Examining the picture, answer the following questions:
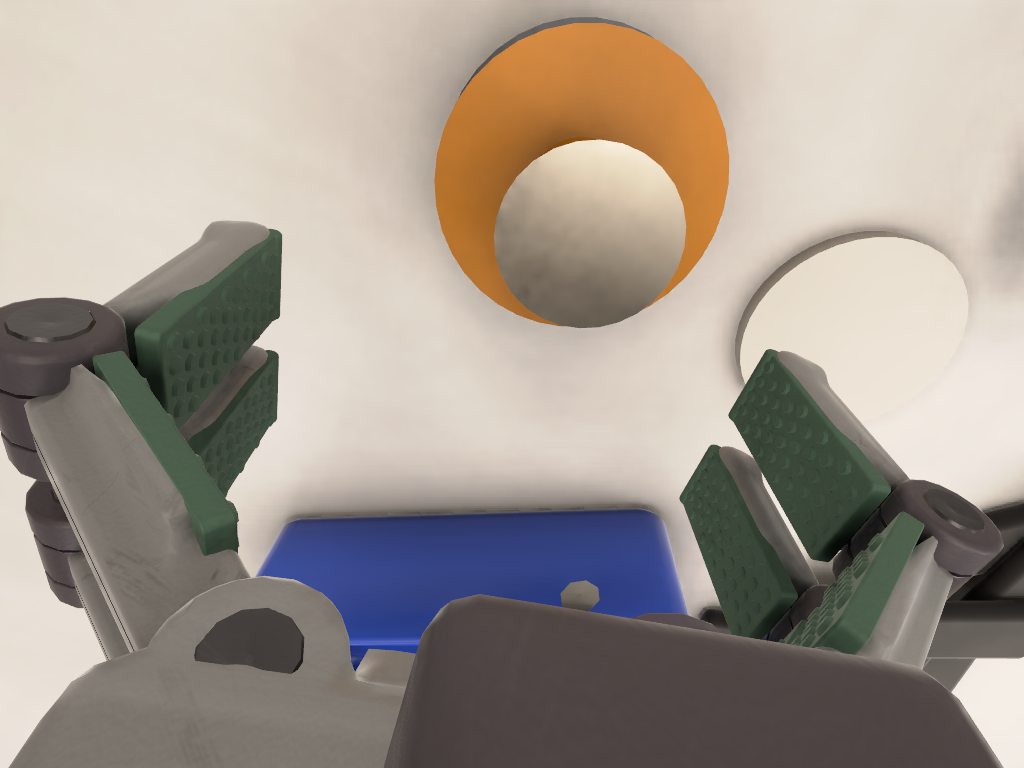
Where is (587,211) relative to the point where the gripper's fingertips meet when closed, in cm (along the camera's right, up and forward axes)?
(1.7, 3.9, -1.3)

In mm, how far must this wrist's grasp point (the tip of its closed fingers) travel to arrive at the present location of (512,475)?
168

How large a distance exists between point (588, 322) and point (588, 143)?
4.1cm

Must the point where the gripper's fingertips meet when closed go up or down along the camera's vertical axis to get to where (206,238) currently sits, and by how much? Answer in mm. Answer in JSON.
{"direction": "up", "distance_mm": 28}

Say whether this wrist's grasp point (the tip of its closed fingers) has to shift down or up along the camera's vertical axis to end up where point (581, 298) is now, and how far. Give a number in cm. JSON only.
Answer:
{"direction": "up", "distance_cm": 2.1}

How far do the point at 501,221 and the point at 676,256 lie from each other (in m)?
0.041

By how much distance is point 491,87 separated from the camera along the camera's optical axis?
0.151m

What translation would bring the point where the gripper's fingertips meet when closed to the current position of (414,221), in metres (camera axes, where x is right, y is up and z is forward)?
(-0.040, 0.067, 0.092)

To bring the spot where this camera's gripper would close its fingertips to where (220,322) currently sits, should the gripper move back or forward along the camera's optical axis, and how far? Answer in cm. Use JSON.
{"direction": "back", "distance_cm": 3.9}

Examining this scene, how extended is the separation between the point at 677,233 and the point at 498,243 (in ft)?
0.132

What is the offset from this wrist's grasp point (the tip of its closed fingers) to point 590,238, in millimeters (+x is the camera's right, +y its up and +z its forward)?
(18, 33, -10)

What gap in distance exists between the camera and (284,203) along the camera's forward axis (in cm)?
22.7

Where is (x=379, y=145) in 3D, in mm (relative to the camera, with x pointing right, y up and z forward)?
(-51, 91, 213)

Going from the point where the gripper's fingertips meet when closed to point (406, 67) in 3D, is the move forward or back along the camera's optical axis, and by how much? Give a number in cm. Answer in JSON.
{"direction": "forward", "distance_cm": 6.3}

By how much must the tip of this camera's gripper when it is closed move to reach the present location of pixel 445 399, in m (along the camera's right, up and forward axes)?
(-0.032, -0.007, 0.137)

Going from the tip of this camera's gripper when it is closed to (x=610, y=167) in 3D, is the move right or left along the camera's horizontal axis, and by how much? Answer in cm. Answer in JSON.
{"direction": "right", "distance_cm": 2.1}

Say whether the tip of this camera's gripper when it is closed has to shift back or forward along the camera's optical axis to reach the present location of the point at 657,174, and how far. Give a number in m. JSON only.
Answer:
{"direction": "back", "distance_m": 0.018}

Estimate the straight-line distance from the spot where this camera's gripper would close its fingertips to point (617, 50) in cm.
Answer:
9.2

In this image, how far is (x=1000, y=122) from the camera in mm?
199

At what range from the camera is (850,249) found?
8.54 inches
